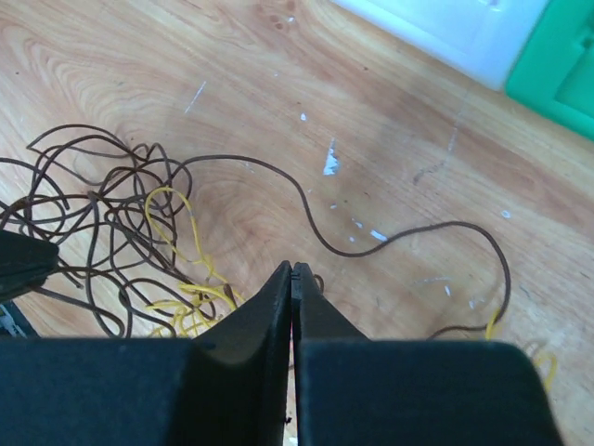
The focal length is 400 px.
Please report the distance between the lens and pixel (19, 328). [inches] Close to 13.4 inches.
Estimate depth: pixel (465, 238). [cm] Depth: 16.8 centimetres.
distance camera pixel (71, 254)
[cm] Somewhere near 28.0 centimetres.
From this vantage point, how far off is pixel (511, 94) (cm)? Roughly 13.3 centimetres.
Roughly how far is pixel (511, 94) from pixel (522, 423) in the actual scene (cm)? 13.2 centimetres
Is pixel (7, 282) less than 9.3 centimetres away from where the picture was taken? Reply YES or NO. NO
